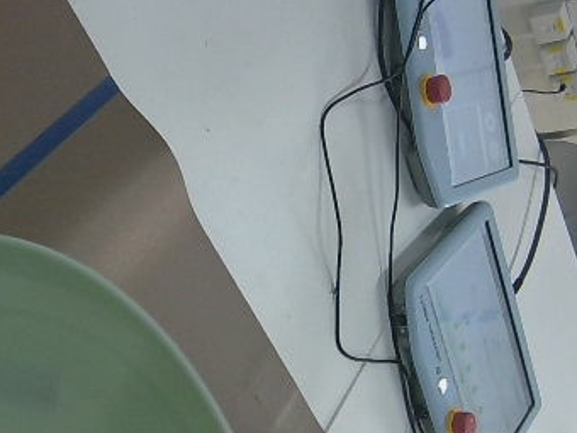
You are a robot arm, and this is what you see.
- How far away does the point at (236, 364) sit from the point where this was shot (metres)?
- 0.491 m
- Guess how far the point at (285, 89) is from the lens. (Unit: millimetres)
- 714 mm
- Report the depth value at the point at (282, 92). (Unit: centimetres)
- 71.1 cm
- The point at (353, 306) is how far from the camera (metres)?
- 0.779 m
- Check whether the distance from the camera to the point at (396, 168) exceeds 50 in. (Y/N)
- N
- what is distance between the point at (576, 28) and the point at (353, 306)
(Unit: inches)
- 74.4 in
